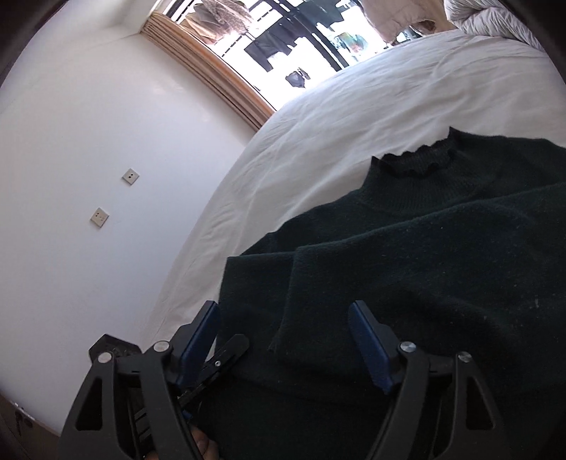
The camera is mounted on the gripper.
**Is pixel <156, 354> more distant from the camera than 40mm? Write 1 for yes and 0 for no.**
1

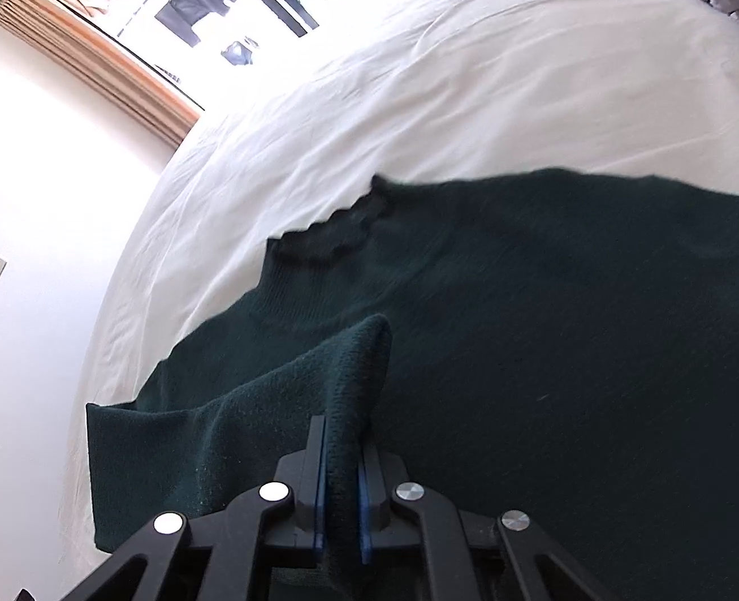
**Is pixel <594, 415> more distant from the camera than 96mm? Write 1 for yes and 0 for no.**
1

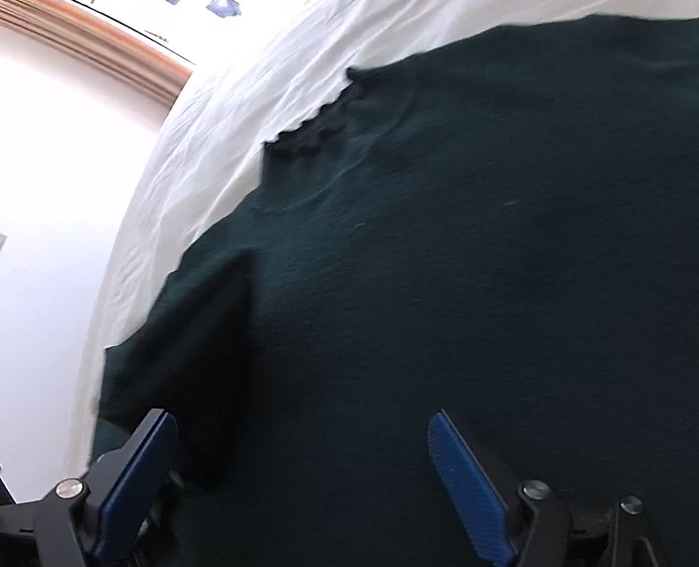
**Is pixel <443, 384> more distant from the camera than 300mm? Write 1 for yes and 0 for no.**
0

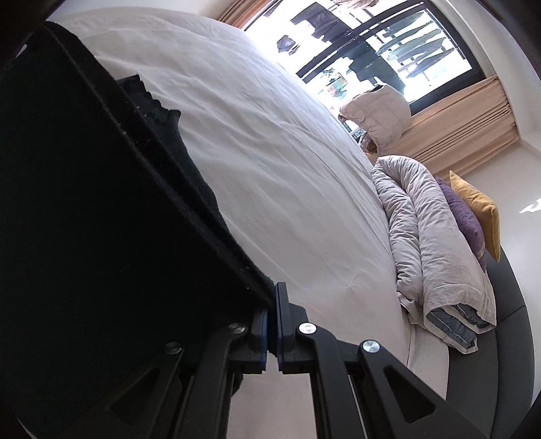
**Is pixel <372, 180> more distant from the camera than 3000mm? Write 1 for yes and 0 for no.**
0

